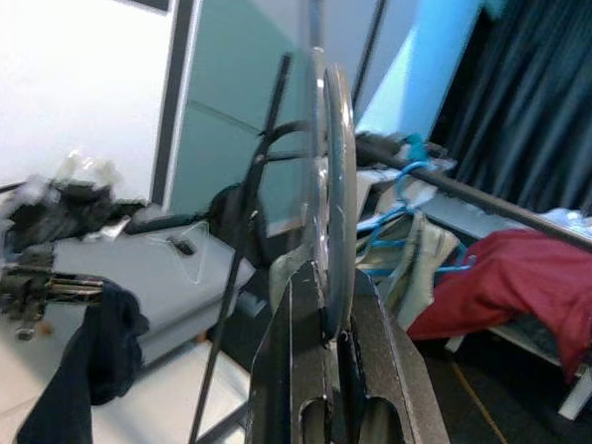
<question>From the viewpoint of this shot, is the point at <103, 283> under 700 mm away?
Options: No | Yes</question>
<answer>Yes</answer>
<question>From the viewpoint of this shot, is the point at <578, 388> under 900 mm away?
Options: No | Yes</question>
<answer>No</answer>
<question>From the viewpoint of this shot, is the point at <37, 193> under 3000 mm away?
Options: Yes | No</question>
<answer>Yes</answer>
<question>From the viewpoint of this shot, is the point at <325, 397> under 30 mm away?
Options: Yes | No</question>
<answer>No</answer>
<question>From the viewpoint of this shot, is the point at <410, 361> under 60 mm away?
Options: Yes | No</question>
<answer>No</answer>
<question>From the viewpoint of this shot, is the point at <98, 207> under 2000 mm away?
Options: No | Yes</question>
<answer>Yes</answer>
